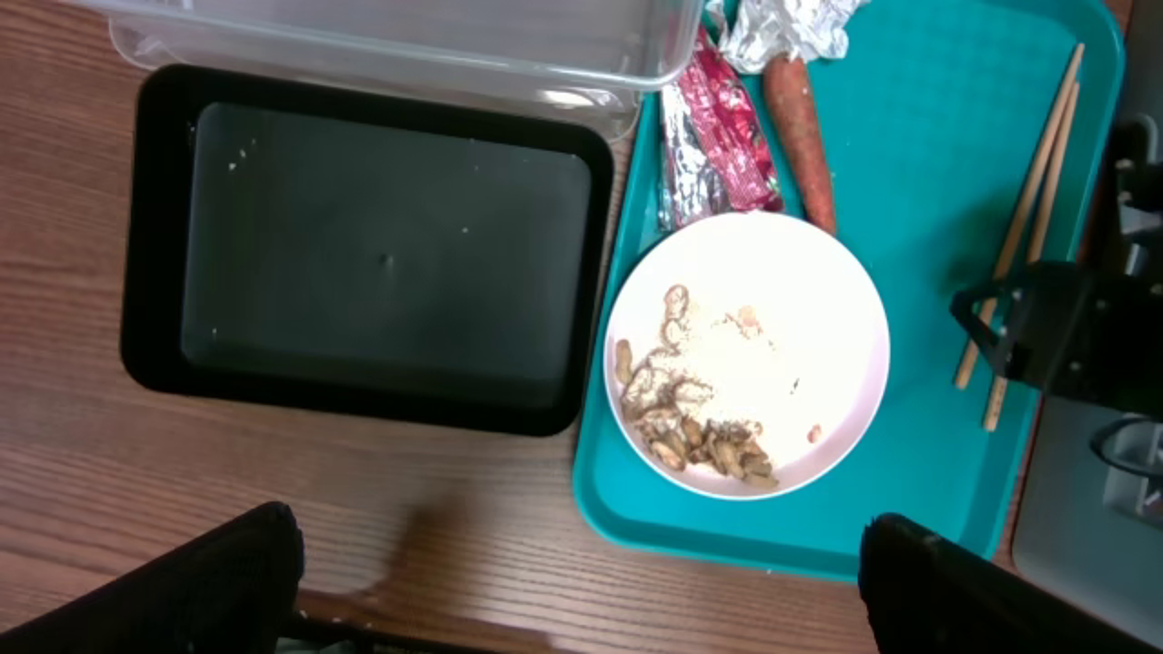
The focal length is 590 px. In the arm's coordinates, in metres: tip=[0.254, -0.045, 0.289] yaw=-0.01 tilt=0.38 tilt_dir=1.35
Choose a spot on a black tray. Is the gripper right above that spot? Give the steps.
Black tray: pixel (369, 227)
Spot straight below the gripper: (545, 343)
Gap right in the picture ≈ -0.111 m
Gap up in the picture ≈ 0.074 m
Picture right, in the arm's axes = (cos(yaw), sin(yaw)) = (cos(-0.01), sin(-0.01)) = (1.000, -0.010)
Picture up, in the arm's axes = (-sin(yaw), cos(yaw)) = (0.010, 1.000)
Move = gap right × picture right + gap up × picture up = -0.111 × (1.000, -0.010) + 0.074 × (0.010, 1.000) = (-0.110, 0.075) m
Target = tip + move = (0.254, -0.045) + (-0.110, 0.075) = (0.144, 0.030) m
Length of the move = √((-0.110)² + 0.075²) = 0.133 m
Lined up (within 0.02 m)? 0.133 ≥ 0.02, so no
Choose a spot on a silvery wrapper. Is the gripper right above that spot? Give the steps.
Silvery wrapper: pixel (793, 28)
Spot straight below the gripper: (545, 343)
Gap right in the picture ≈ 0.147 m
Gap up in the picture ≈ 0.192 m
Picture right, in the arm's axes = (cos(yaw), sin(yaw)) = (cos(-0.01), sin(-0.01)) = (1.000, -0.010)
Picture up, in the arm's axes = (-sin(yaw), cos(yaw)) = (0.010, 1.000)
Move = gap right × picture right + gap up × picture up = 0.147 × (1.000, -0.010) + 0.192 × (0.010, 1.000) = (0.149, 0.191) m
Target = tip + move = (0.254, -0.045) + (0.149, 0.191) = (0.403, 0.146) m
Length of the move = √(0.149² + 0.191²) = 0.242 m
Lined up (within 0.02 m)? 0.242 ≥ 0.02, so no
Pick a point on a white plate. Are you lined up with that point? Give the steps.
White plate: pixel (756, 260)
Spot straight below the gripper: (545, 343)
Gap right in the picture ≈ 0.137 m
Gap up in the picture ≈ 0.055 m
Picture right, in the arm's axes = (cos(yaw), sin(yaw)) = (cos(-0.01), sin(-0.01)) = (1.000, -0.010)
Picture up, in the arm's axes = (-sin(yaw), cos(yaw)) = (0.010, 1.000)
Move = gap right × picture right + gap up × picture up = 0.137 × (1.000, -0.010) + 0.055 × (0.010, 1.000) = (0.138, 0.054) m
Target = tip + move = (0.254, -0.045) + (0.138, 0.054) = (0.392, 0.009) m
Length of the move = √(0.138² + 0.054²) = 0.148 m
Lined up (within 0.02 m)? 0.148 ≥ 0.02, so no
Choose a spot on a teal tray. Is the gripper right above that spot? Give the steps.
Teal tray: pixel (934, 100)
Spot straight below the gripper: (545, 343)
Gap right in the picture ≈ 0.258 m
Gap up in the picture ≈ 0.163 m
Picture right, in the arm's axes = (cos(yaw), sin(yaw)) = (cos(-0.01), sin(-0.01)) = (1.000, -0.010)
Picture up, in the arm's axes = (-sin(yaw), cos(yaw)) = (0.010, 1.000)
Move = gap right × picture right + gap up × picture up = 0.258 × (1.000, -0.010) + 0.163 × (0.010, 1.000) = (0.260, 0.160) m
Target = tip + move = (0.254, -0.045) + (0.260, 0.160) = (0.514, 0.115) m
Length of the move = √(0.260² + 0.160²) = 0.305 m
Lined up (within 0.02 m)? 0.305 ≥ 0.02, so no
